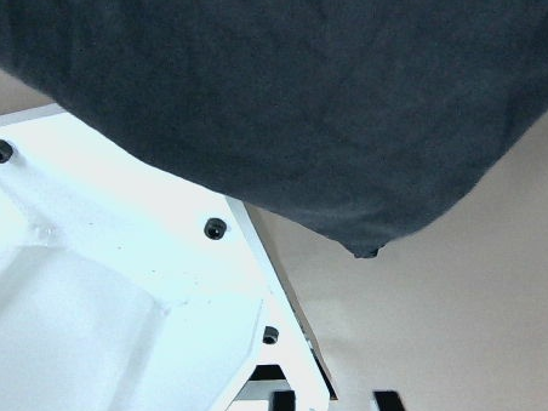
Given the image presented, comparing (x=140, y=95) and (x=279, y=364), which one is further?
(x=279, y=364)

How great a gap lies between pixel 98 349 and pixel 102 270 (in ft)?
0.160

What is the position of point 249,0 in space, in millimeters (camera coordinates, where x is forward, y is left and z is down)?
(199, 9, -72)

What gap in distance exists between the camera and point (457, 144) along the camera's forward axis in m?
0.223

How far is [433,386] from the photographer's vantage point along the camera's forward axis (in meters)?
0.376

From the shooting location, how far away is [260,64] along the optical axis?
0.694 feet

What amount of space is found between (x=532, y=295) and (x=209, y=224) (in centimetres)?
18.5

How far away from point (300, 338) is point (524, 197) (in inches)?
6.69

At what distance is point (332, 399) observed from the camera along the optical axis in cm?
40.8

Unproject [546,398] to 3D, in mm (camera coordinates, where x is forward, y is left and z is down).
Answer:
(362, -180, 127)

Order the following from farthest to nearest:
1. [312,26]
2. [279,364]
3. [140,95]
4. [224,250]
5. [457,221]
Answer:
[279,364] > [224,250] > [457,221] > [140,95] > [312,26]

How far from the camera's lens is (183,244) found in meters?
0.330

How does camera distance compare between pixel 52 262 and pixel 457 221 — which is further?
pixel 52 262

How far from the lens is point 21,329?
30.5 centimetres

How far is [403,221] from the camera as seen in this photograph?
0.249m

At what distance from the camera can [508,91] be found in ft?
0.676

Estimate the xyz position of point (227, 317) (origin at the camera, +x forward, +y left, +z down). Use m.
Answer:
(0.341, 0.028, 0.068)

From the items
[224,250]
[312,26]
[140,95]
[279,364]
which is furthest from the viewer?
[279,364]

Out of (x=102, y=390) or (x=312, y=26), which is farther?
(x=102, y=390)

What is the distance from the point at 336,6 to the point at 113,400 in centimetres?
23.8

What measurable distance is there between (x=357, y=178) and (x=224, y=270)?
0.440ft

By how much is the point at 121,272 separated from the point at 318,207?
16.1 centimetres

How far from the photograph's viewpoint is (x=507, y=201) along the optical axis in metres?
0.272
